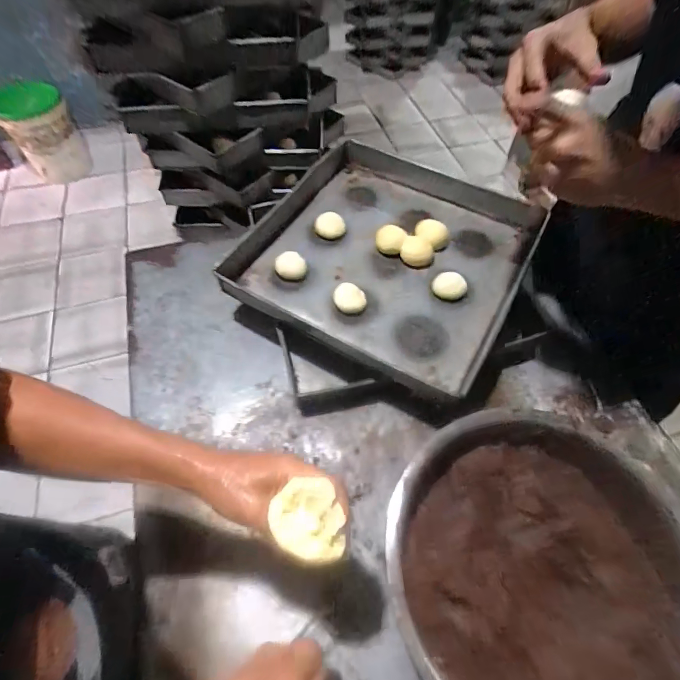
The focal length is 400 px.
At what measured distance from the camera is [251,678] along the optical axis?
35.8 centimetres

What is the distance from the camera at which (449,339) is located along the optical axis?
0.671 metres

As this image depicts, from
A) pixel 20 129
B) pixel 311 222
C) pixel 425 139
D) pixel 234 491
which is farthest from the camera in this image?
pixel 425 139

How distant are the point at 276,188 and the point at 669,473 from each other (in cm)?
107.9

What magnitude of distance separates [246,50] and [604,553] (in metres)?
1.038

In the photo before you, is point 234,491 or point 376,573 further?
point 376,573

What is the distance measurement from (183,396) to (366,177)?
0.609m

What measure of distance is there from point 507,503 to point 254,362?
0.453m

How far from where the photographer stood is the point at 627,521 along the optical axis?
0.490 metres

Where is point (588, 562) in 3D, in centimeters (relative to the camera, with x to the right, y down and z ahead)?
(28.7, 25.6, 45.8)

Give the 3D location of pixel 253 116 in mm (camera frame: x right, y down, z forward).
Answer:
(-233, -601, 1070)

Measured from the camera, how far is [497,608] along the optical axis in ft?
1.381

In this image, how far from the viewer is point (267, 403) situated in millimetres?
677

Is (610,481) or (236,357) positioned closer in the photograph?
(610,481)

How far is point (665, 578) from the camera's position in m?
0.460

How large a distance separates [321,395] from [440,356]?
0.688ft

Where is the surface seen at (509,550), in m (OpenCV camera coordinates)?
(0.198, 0.245, 0.464)

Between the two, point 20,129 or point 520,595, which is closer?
point 520,595

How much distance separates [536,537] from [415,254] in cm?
49.7

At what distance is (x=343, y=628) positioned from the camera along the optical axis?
51.1 centimetres

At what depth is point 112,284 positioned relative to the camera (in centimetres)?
184.8

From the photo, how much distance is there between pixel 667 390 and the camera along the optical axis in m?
0.713

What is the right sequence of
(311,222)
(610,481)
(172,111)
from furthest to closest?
(172,111) → (311,222) → (610,481)
